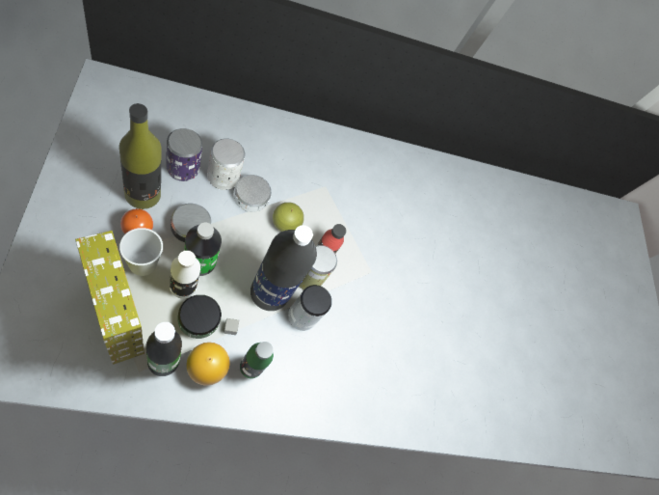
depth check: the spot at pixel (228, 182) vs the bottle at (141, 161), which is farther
the spot at pixel (228, 182)
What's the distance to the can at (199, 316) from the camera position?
1.067 m
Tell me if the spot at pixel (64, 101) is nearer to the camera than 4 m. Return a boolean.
true
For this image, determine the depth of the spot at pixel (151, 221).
1.109 m
